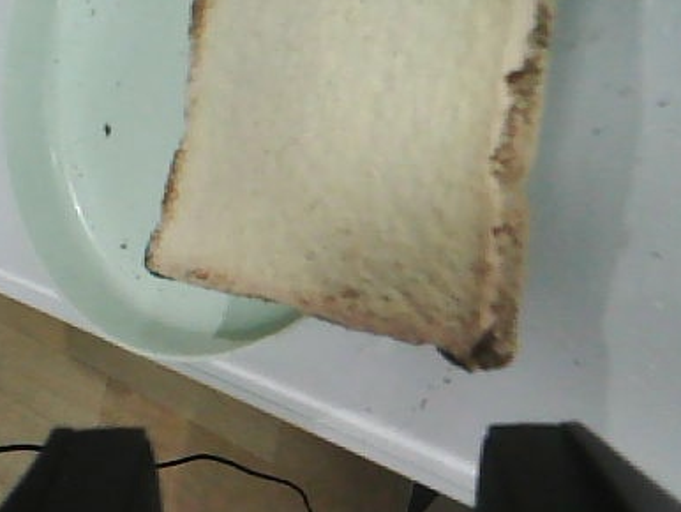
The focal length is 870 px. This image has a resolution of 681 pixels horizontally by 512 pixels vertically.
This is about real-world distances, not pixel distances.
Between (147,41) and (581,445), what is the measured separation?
0.767ft

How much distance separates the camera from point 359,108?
20.5 cm

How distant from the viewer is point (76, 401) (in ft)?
4.86

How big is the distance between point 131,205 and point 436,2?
143mm

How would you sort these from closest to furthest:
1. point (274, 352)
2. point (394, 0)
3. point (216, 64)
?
point (394, 0) < point (216, 64) < point (274, 352)

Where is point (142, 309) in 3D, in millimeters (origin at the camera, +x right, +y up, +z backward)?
(-66, -18, -287)

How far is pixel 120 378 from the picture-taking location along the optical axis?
4.657 feet

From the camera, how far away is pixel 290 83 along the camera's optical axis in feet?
0.72

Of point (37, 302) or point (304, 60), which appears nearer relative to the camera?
point (304, 60)

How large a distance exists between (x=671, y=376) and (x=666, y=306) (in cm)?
1.6

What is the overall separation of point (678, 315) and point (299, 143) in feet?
0.32

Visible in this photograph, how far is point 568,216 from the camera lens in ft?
0.70

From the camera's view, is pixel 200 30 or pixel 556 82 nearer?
pixel 556 82

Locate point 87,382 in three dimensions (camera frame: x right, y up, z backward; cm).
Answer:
(-43.3, -21.6, -146.9)

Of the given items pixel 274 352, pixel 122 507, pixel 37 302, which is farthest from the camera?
pixel 37 302

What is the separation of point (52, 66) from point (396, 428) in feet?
0.62

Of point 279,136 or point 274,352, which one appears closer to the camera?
point 279,136

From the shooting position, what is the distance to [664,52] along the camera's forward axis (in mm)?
204

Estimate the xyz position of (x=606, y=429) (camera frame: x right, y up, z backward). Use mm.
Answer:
(61, -40, -205)

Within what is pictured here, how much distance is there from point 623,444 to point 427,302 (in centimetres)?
5.9

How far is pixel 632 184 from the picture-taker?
0.676ft

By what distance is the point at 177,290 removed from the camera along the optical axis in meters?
0.28

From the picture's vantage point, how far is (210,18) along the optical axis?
23.7 centimetres
